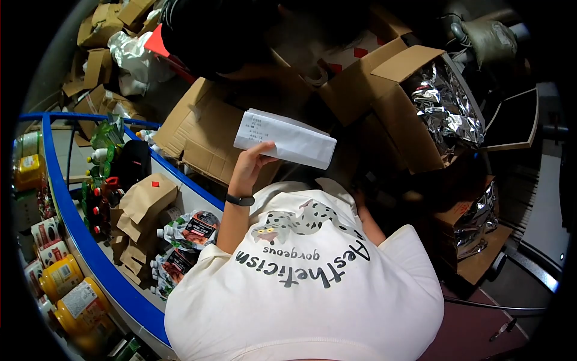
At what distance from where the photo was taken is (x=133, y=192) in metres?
0.501

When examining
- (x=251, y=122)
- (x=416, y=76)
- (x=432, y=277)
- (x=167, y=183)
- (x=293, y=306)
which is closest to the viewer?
(x=293, y=306)

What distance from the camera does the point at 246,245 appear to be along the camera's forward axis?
0.863ft

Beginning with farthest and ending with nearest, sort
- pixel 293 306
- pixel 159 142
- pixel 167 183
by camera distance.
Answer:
pixel 159 142 → pixel 167 183 → pixel 293 306

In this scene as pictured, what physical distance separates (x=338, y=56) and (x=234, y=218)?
0.991 m

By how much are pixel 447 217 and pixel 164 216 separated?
1167 millimetres

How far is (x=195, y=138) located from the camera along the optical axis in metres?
0.729

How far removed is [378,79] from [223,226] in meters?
0.876

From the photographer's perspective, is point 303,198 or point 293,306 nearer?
point 293,306

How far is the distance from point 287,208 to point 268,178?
362mm

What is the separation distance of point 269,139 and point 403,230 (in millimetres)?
355

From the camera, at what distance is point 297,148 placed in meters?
0.391

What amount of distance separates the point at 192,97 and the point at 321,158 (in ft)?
2.782

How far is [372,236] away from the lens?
17.75 inches

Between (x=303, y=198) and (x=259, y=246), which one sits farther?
(x=303, y=198)

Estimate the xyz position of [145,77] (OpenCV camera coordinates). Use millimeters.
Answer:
(-1136, -827, 882)

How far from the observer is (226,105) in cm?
76.1

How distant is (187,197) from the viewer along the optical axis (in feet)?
2.239

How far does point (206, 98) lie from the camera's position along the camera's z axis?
777mm

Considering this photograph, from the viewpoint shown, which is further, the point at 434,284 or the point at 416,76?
the point at 416,76

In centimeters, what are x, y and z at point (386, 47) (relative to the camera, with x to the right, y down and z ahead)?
(46.5, -68.4, 63.2)

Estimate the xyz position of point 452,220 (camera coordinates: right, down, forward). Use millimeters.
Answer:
(630, 139, 513)

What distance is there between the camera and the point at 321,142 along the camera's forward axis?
388 millimetres
